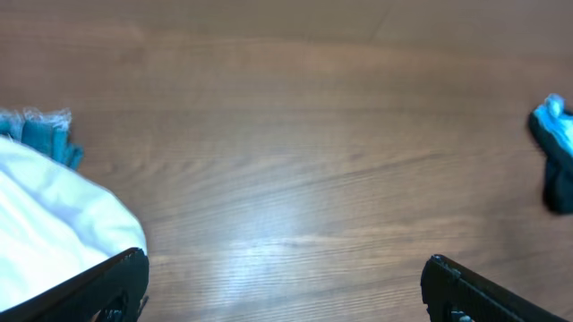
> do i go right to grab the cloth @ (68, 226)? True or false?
False
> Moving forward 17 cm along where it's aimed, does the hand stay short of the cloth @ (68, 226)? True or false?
False
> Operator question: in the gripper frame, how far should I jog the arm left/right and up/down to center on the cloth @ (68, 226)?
19.4 cm to the left, 9.3 cm down
